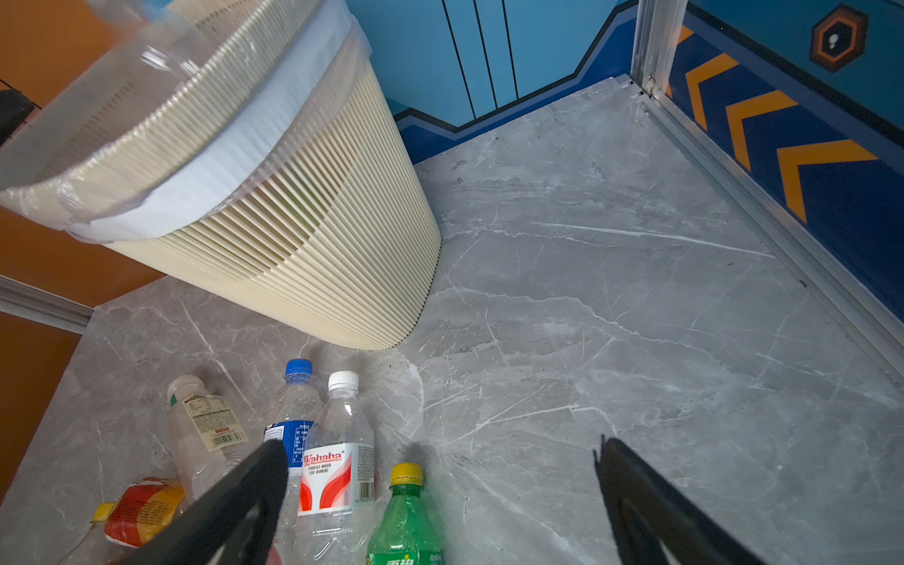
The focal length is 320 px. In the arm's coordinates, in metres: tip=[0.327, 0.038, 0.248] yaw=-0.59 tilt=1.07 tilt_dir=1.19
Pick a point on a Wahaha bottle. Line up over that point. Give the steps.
Wahaha bottle: at (337, 520)
Spot straight below the gripper: (532, 475)
Gap right in the image ≈ -0.162 m
Gap up in the image ≈ -0.030 m
Image right, in the arm's axes = (cos(yaw), sin(yaw)) = (cos(-0.59), sin(-0.59)) = (0.831, -0.556)
Image up, in the arm's axes = (-sin(yaw), cos(yaw)) = (0.556, 0.831)
Move = gap right * image right + gap up * image up = -0.162 * (0.831, -0.556) + (-0.030) * (0.556, 0.831) = (-0.151, 0.065) m
Target = tip + move = (0.327, 0.038) + (-0.151, 0.065) = (0.176, 0.103) m
Length of the move = sqrt((-0.151)^2 + 0.065^2) = 0.164 m
Lined up to begin with (within 0.02 m)? 0.164 >= 0.02, so no
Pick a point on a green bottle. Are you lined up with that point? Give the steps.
Green bottle: at (406, 540)
Spot straight below the gripper: (532, 475)
Gap right in the image ≈ -0.100 m
Gap up in the image ≈ -0.042 m
Image right, in the arm's axes = (cos(yaw), sin(yaw)) = (cos(-0.59), sin(-0.59)) = (0.831, -0.556)
Image up, in the arm's axes = (-sin(yaw), cos(yaw)) = (0.556, 0.831)
Move = gap right * image right + gap up * image up = -0.100 * (0.831, -0.556) + (-0.042) * (0.556, 0.831) = (-0.106, 0.021) m
Target = tip + move = (0.327, 0.038) + (-0.106, 0.021) = (0.221, 0.059) m
Length of the move = sqrt((-0.106)^2 + 0.021^2) = 0.108 m
Lined up (within 0.02 m)? 0.108 >= 0.02, so no
